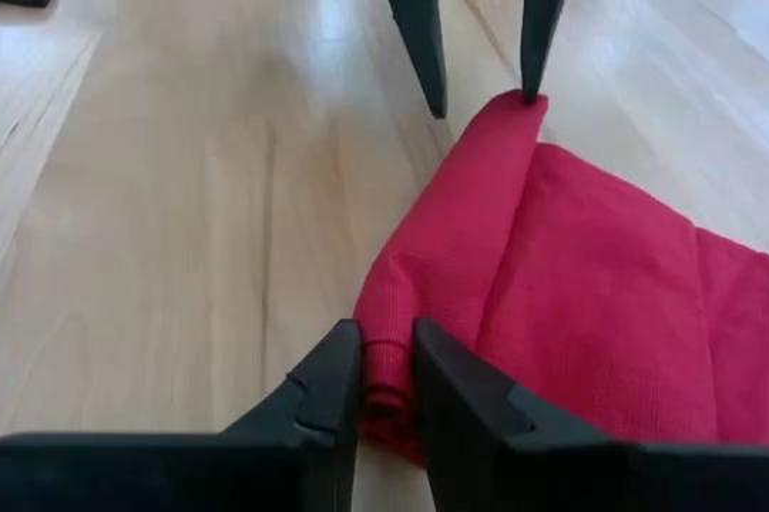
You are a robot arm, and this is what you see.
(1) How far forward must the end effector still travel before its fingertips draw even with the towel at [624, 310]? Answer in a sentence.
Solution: Along the tool axis, the towel sits beyond the tool tip by 16 mm.
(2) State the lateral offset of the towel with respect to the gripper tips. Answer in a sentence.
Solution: Centering the tool tip on the towel calls for a sideways translation of 65 mm right.
